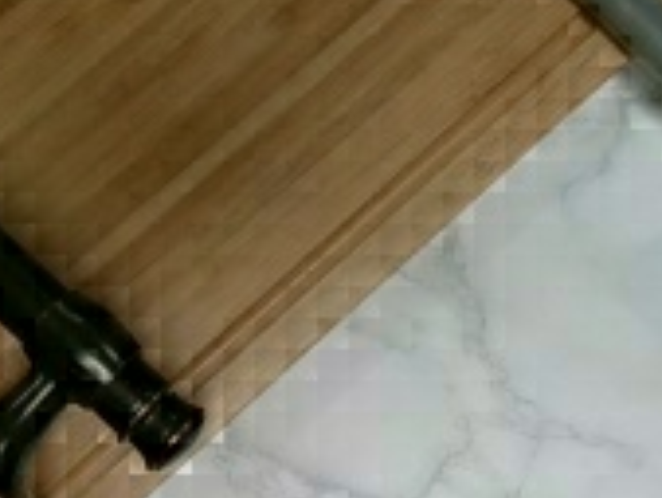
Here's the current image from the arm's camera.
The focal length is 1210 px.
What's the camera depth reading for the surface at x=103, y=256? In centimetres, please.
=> 44 centimetres
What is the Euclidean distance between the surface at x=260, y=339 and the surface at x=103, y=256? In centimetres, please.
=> 6 centimetres
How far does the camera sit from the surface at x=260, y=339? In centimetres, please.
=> 44 centimetres
